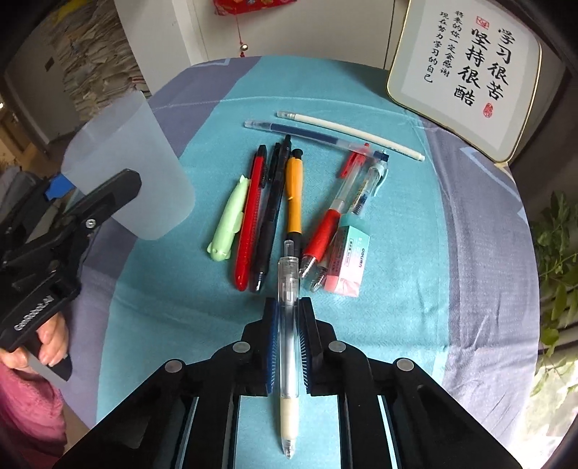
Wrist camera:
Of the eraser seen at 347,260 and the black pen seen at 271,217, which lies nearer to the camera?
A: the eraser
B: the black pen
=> A
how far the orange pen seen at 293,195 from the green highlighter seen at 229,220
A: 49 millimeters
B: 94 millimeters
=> A
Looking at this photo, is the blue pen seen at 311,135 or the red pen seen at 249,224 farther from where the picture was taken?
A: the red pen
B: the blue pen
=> B
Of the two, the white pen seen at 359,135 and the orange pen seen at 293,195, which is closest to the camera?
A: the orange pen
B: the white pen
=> A
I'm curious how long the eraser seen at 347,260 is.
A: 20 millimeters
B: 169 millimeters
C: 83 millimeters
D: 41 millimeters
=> D
